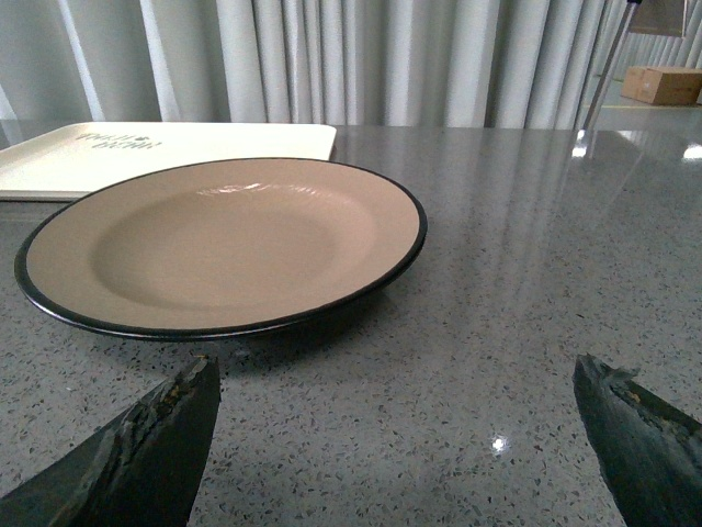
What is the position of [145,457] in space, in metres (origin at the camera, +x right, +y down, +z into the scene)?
(-0.034, 0.031, 0.070)

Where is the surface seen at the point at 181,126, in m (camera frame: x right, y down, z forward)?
(-0.251, -0.209, 0.642)

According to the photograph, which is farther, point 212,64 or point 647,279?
point 212,64

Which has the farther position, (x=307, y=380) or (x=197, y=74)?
(x=197, y=74)

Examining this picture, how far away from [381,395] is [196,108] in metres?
0.620

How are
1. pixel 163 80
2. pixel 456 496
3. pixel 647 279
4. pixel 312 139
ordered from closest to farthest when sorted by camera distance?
pixel 456 496 < pixel 647 279 < pixel 312 139 < pixel 163 80

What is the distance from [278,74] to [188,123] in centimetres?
15.8

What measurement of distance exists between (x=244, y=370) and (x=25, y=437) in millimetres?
93

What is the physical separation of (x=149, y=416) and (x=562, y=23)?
0.730 meters

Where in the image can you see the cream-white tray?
(221, 136)

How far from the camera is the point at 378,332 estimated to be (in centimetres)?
24.5

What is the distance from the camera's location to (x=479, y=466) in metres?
0.173

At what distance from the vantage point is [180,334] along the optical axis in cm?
16.7

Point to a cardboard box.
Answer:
(660, 83)

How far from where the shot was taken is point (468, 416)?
194 millimetres

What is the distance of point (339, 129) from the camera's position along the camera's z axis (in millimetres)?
657

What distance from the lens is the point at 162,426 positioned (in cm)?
7.5

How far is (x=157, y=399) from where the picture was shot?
0.262 feet

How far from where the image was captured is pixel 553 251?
333 millimetres
